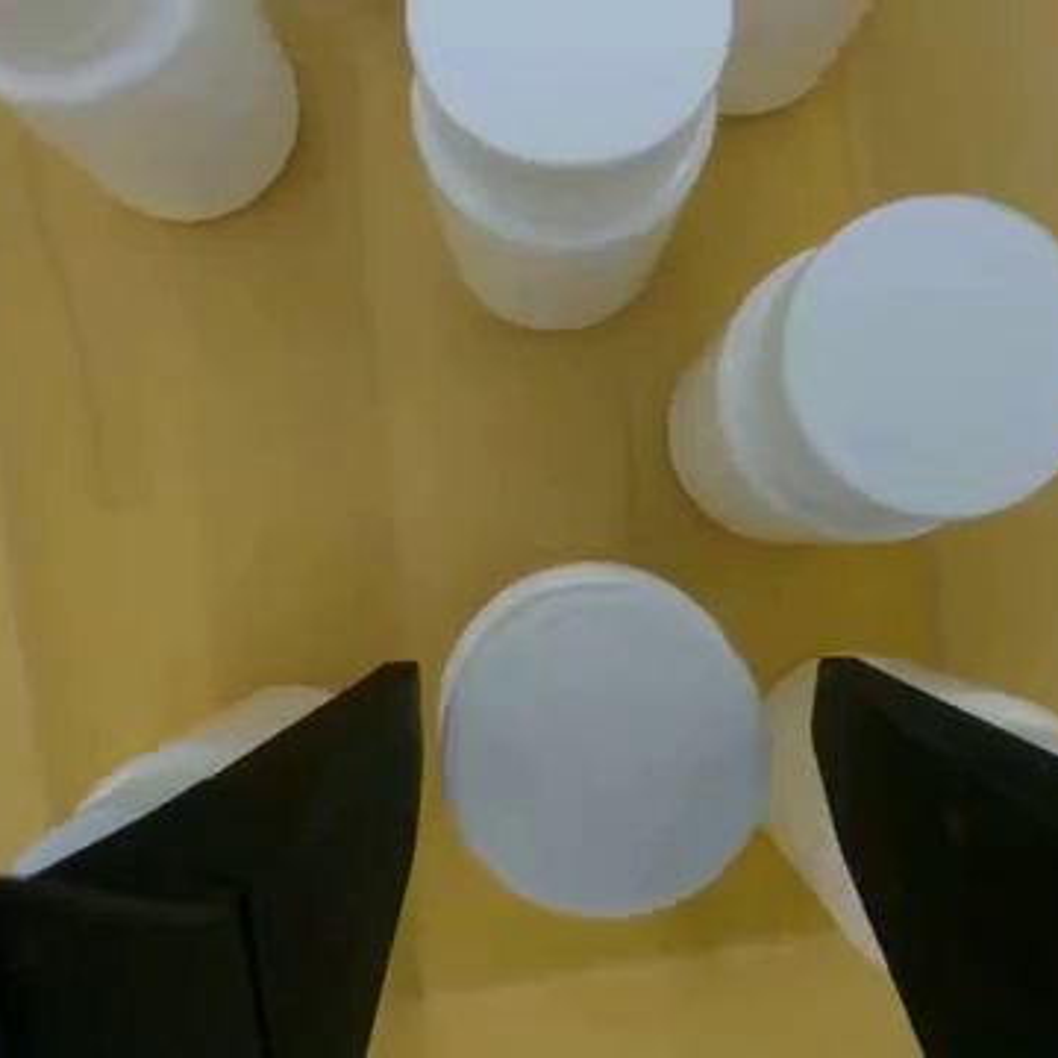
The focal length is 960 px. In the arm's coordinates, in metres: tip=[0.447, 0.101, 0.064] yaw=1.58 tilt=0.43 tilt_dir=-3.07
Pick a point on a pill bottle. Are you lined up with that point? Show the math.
Pill bottle: at (598, 733)
Spot straight below the gripper: (630, 705)
Error right in the image ≈ -0.004 m
Error up in the image ≈ -0.002 m
Image right, in the arm's axes = (cos(yaw), sin(yaw)) = (cos(1.58), sin(1.58)) = (-0.009, 1.000)
Image up, in the arm's axes = (-sin(yaw), cos(yaw)) = (-1.000, -0.009)
Move = error right × image right + error up × image up = -0.004 × (-0.009, 1.000) + (-0.002) × (-1.000, -0.009) = (0.002, -0.004) m
Goal = tip + move = (0.447, 0.101) + (0.002, -0.004) = (0.449, 0.097) m
Distance to move = √(0.002² + (-0.004)²) = 0.004 m
Lined up (within 0.02 m)? 0.004 < 0.02, so yes
